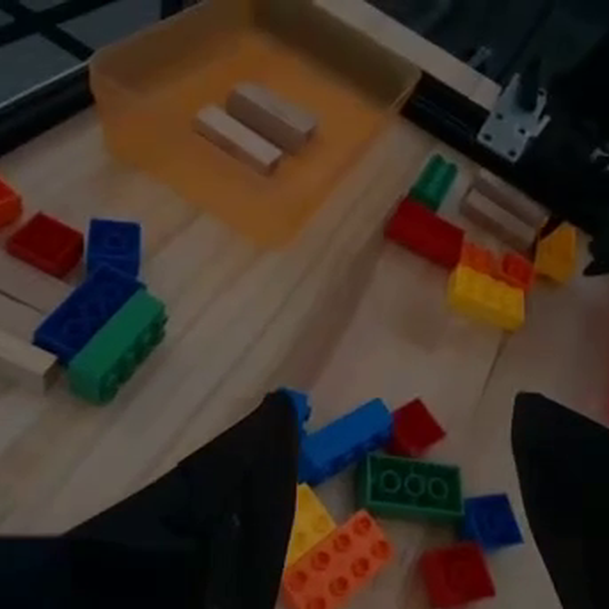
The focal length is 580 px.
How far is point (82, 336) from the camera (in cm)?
32.7
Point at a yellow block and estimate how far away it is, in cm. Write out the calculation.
Pixel: (487, 300)
Opposite edges: (449, 284), (525, 315)
Size in pixels = √((525 - 449)² + (315 - 284)²) = 82 px
Real size ≈ 6.8 cm
Depth = focal length × real size / size in pixels = 580 × 6.8 / 82 = 48.1 cm
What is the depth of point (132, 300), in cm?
34.2
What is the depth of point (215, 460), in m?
0.076
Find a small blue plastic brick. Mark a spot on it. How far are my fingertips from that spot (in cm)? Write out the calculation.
Where the fingertips would meet: at (412, 425), depth ≈ 11.0 cm
Small blue plastic brick: at (109, 286), depth ≈ 35.2 cm
Ahead = object depth - fingertip depth = 35.2 - 11.0 = 24.2 cm
Right of the fingertips ≈ -16.3 cm
Down from the fingertips ≈ -4.3 cm
Total distance = √(ahead² + right² + down²) = √(24.2² + (-16.3)² + (-4.3)²) = 29.5 cm
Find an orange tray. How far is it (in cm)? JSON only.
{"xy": [274, 43], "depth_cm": 59.9}
